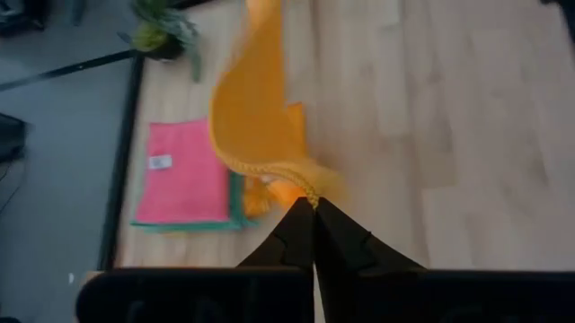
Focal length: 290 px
- In this image, is the spot at 55,235 over 390 centimeters away from the camera? True or false?
- false
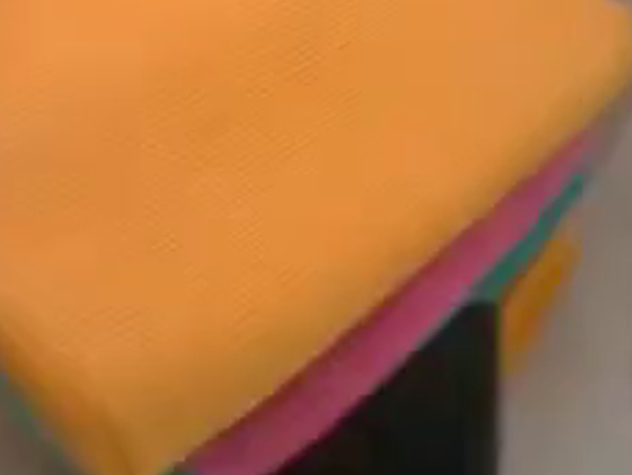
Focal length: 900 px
- In this image, is the spot at 191,172 over 12 centimeters away from the camera? True or false?
- true
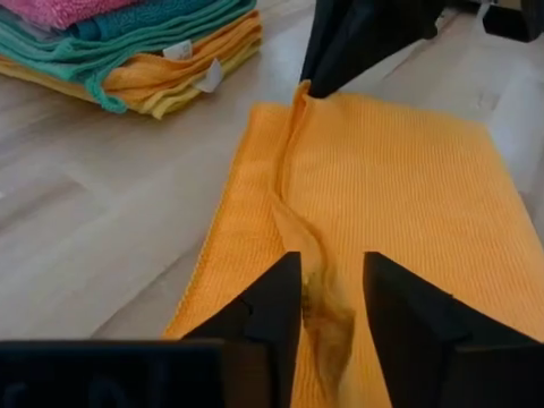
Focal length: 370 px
- In this image, is the spot at 262,160 over 30 centimeters away from the camera? True or false?
- false
